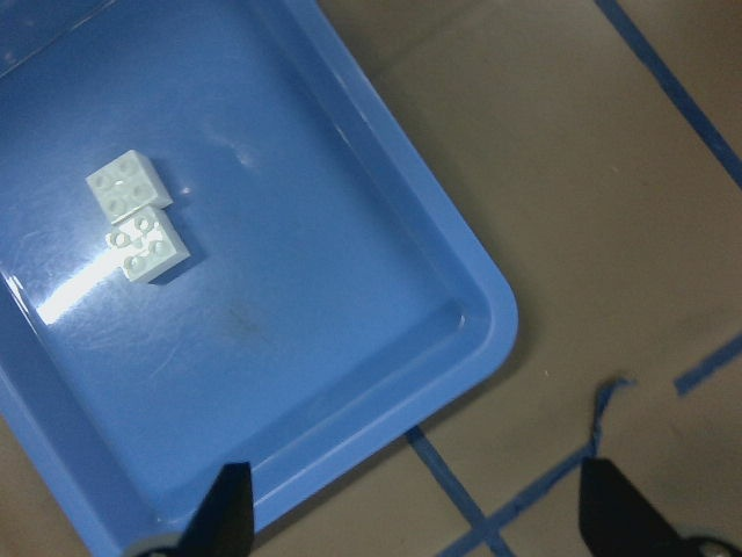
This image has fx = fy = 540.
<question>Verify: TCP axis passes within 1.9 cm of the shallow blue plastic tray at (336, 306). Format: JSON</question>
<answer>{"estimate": false}</answer>
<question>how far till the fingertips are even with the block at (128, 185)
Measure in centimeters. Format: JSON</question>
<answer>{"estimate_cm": 15.3}</answer>
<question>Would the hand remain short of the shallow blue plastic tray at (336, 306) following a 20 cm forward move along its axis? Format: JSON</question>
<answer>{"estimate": false}</answer>
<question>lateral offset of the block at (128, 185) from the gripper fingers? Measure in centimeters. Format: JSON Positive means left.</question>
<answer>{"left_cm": 15.0}</answer>
